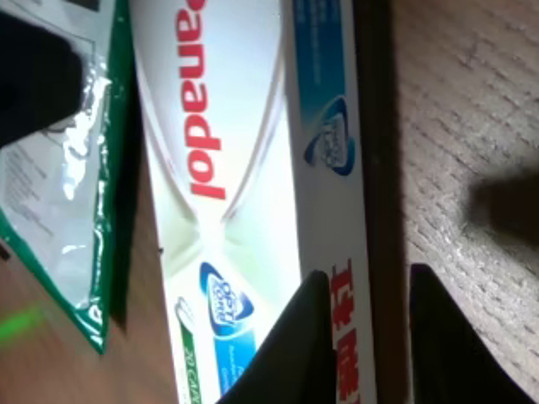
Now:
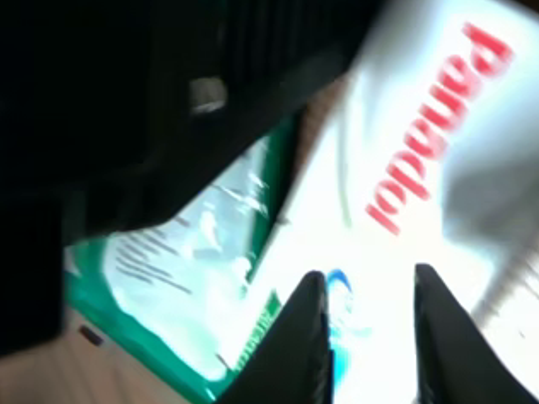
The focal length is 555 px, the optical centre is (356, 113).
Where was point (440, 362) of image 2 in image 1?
on the gripper
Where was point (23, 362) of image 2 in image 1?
out of view
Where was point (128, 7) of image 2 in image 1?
out of view
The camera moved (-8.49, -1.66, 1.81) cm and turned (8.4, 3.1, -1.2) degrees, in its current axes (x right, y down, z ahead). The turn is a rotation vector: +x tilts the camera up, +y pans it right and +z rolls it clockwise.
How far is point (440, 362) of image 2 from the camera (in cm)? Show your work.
Match in image 1: it moves with the camera, so can't triangulate
Estimated depth ≈ 6.2 cm
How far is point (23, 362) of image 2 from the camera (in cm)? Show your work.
Match in image 1: out of view, so can't triangulate
Estimated depth ≈ 27.1 cm
